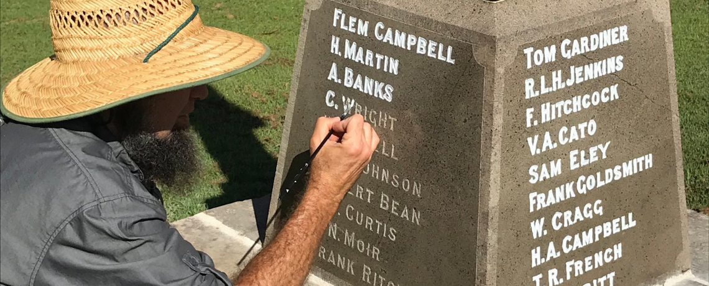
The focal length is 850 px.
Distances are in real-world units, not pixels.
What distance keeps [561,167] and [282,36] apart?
5.30 meters

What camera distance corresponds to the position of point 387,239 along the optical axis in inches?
141

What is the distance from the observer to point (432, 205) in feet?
11.0

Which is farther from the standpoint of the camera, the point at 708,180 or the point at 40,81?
the point at 708,180

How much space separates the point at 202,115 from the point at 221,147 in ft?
2.45

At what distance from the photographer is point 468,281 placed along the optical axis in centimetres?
327

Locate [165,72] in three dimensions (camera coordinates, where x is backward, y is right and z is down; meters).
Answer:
(-2.52, -0.56, -0.21)

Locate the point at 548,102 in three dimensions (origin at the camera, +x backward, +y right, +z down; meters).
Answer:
(-3.15, 0.72, -0.15)

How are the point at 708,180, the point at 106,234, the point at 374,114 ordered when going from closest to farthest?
1. the point at 106,234
2. the point at 374,114
3. the point at 708,180

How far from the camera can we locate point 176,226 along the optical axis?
4.53 metres

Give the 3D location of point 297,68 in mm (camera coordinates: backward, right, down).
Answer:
(-3844, -258, -339)

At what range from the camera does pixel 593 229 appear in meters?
3.43

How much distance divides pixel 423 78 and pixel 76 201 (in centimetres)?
144

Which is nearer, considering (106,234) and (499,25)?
(106,234)

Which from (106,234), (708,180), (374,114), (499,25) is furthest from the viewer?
(708,180)

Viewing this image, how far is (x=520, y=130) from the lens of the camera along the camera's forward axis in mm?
3098

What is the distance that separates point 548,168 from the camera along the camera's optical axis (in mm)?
3227

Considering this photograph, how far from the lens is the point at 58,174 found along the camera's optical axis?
2.35 m

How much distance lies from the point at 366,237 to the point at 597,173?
101 centimetres

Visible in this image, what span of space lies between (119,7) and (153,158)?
475 mm

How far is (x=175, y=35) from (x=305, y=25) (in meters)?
1.20

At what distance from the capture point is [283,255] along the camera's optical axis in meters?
2.77

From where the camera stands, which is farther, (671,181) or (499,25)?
(671,181)
